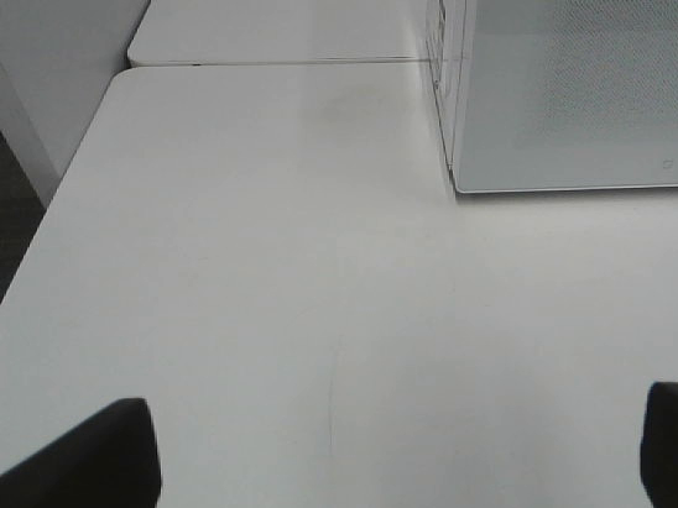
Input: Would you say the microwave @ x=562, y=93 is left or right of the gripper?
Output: Pretty sure it's right.
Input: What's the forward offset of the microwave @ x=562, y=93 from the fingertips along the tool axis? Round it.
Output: 37 cm or so.
